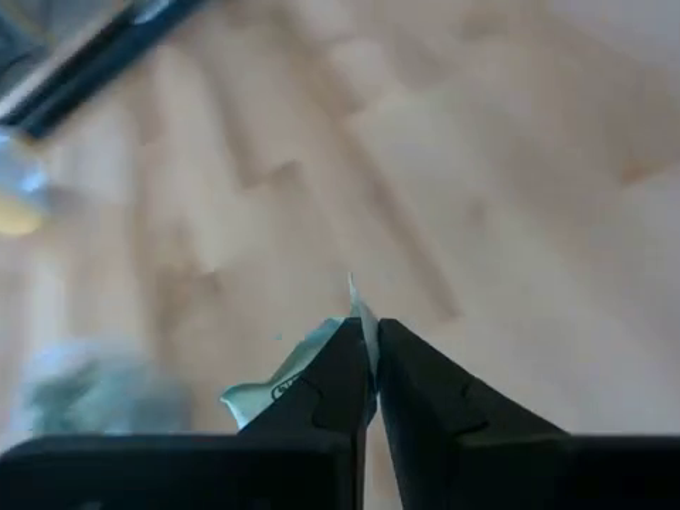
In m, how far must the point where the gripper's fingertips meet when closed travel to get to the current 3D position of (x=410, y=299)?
0.12

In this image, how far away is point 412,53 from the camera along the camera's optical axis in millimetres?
292

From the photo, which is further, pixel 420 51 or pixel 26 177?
pixel 26 177

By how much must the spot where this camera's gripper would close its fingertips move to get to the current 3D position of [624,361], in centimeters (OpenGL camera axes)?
(9.9, -2.0, -6.3)

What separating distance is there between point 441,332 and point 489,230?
54 mm

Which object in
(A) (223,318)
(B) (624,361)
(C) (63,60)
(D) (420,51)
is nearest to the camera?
(B) (624,361)

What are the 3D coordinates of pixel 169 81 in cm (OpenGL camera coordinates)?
(-15.6, 15.8, -41.6)

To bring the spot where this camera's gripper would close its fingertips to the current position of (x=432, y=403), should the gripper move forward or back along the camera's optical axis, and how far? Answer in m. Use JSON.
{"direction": "back", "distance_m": 0.043}

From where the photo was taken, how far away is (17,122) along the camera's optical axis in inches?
19.69

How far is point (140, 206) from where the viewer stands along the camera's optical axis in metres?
0.35

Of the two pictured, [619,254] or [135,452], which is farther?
[619,254]

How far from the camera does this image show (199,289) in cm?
28.7

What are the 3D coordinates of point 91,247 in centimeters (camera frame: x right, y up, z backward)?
(-19.9, 0.6, -36.1)

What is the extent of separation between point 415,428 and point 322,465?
0.04 metres

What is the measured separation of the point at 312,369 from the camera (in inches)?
3.07

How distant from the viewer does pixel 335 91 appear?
0.31 m

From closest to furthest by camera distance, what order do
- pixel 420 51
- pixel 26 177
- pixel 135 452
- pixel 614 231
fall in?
pixel 135 452
pixel 614 231
pixel 420 51
pixel 26 177

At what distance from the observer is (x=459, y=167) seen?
0.789 feet

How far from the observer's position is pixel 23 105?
0.51 metres

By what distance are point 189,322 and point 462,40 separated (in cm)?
23.8

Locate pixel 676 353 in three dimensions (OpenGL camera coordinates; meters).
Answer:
(0.122, -0.036, -0.167)

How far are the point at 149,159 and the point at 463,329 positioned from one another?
11.67 inches

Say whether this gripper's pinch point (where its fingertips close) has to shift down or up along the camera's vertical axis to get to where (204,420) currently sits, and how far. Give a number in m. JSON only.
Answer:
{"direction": "down", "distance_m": 0.069}

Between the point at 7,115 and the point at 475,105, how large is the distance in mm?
529

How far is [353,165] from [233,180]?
0.09m

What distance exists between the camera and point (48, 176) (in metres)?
0.45

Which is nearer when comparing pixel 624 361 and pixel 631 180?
pixel 624 361
